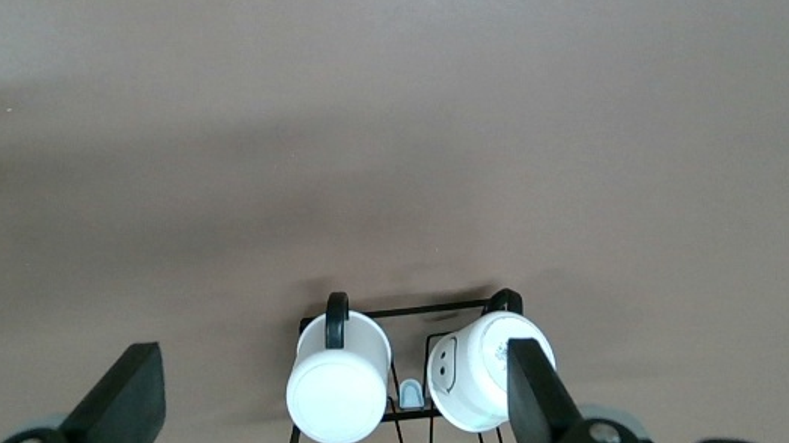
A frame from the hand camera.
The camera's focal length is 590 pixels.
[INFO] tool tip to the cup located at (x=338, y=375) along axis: 12.1 in
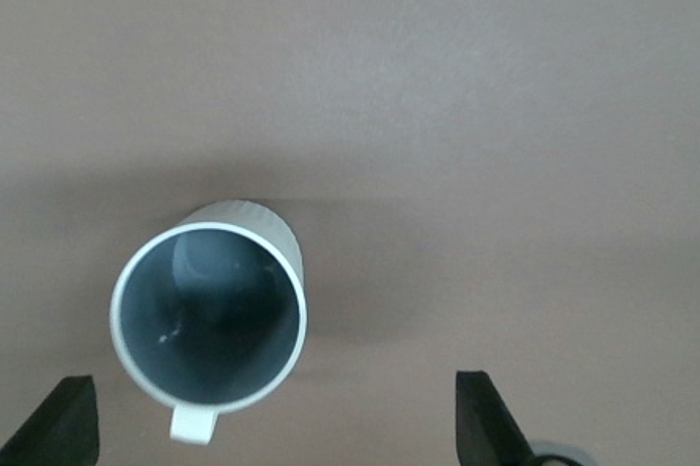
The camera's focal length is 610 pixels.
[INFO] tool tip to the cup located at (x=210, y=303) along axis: 6.8 in
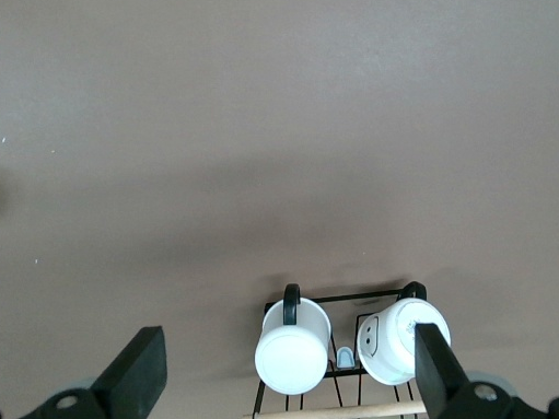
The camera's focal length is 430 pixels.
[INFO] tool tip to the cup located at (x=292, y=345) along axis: 12.1 in
